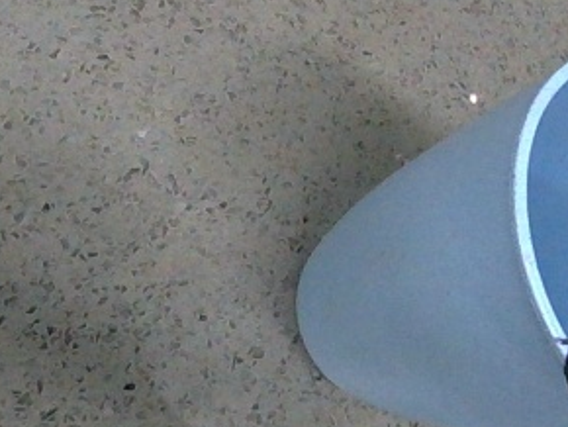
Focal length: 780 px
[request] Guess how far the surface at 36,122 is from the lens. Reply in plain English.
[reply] It's 20.9 cm away.
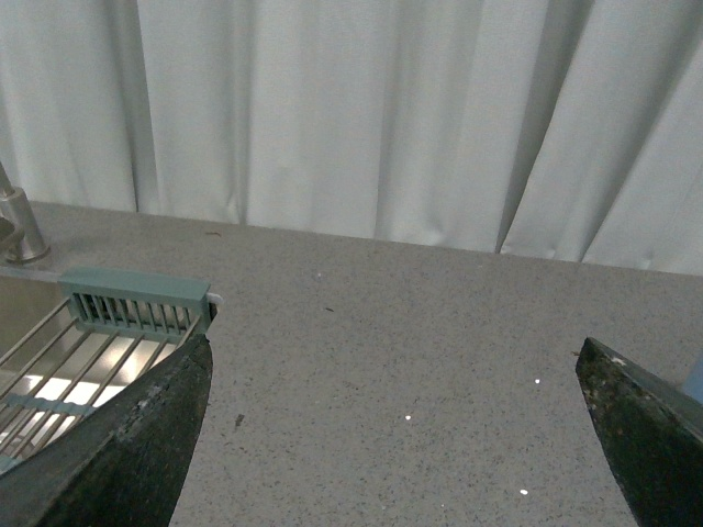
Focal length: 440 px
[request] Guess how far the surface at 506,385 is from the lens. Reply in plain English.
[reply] It's 45.3 cm away.
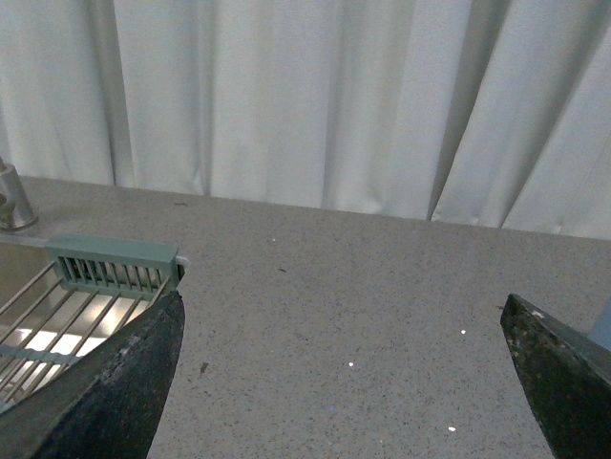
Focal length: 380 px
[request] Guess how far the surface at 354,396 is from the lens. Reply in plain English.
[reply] It's 38.0 cm away.
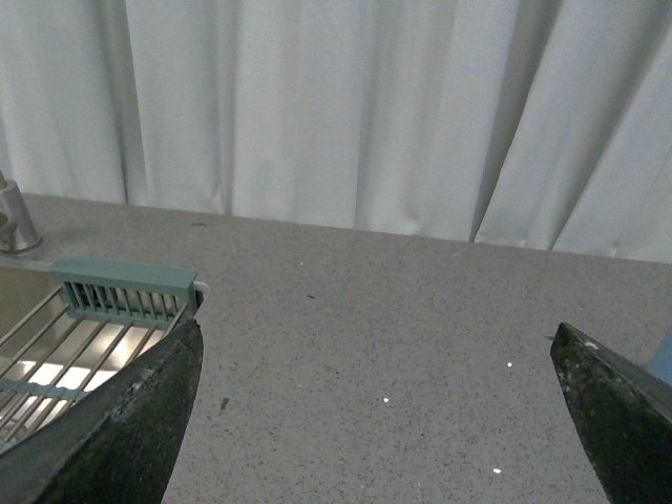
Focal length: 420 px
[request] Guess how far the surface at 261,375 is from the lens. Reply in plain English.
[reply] It's 42.8 cm away.
